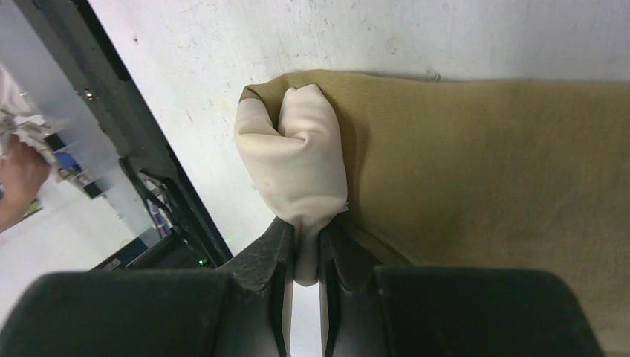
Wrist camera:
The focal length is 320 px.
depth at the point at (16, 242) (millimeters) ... 1719
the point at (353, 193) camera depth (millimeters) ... 116
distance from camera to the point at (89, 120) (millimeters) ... 365
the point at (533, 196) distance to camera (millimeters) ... 73
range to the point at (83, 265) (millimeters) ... 1904
